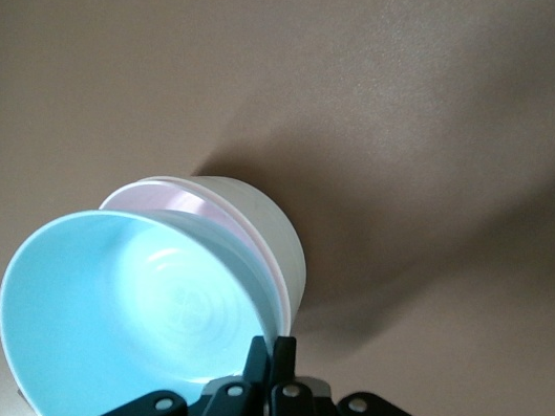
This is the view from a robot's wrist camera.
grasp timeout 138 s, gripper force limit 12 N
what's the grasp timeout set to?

138 s

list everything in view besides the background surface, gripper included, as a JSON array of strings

["light blue bowl or cup", "pale pink bowl or cup", "white bowl or cup", "black gripper fingers"]

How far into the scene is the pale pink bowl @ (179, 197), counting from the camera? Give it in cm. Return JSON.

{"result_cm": 19.5}

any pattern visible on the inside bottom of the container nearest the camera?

Yes, there are faint concentric rings on it.

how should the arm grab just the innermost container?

pinch its rim gently and pull straight out

